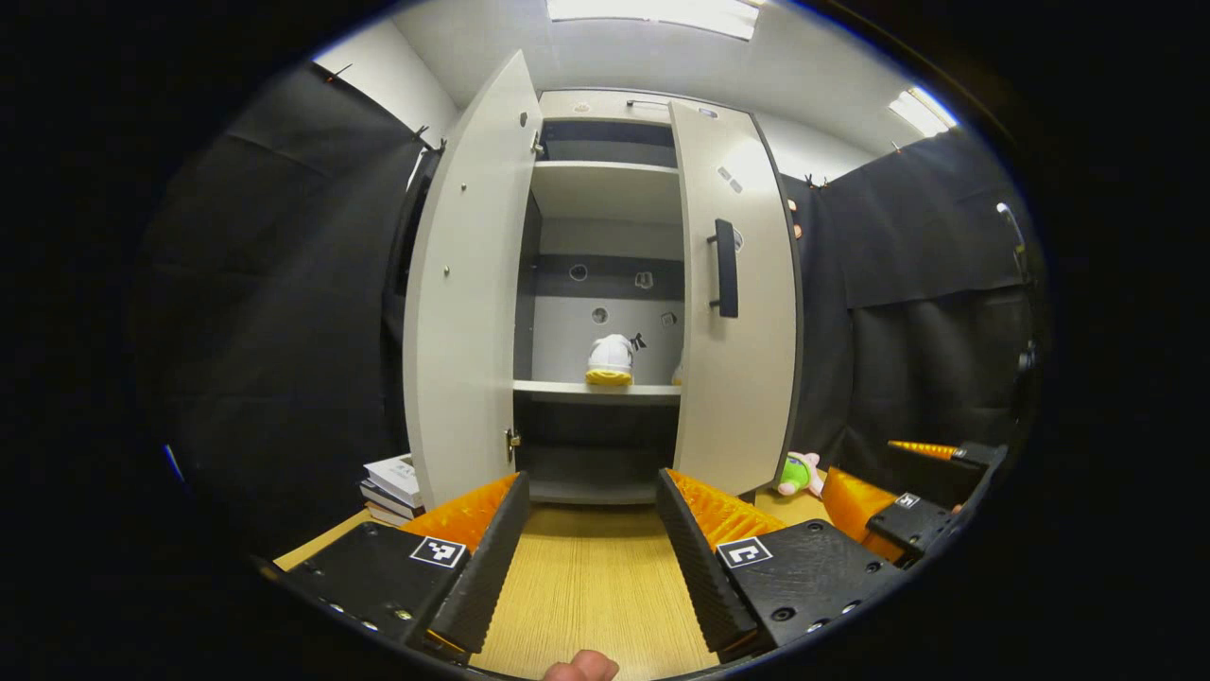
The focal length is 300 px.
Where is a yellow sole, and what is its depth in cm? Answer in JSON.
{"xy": [598, 376], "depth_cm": 41.6}
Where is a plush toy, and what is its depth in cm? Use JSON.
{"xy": [800, 476], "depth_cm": 51.3}
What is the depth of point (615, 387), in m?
0.45
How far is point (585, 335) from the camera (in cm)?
73.4
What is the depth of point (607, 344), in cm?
43.1
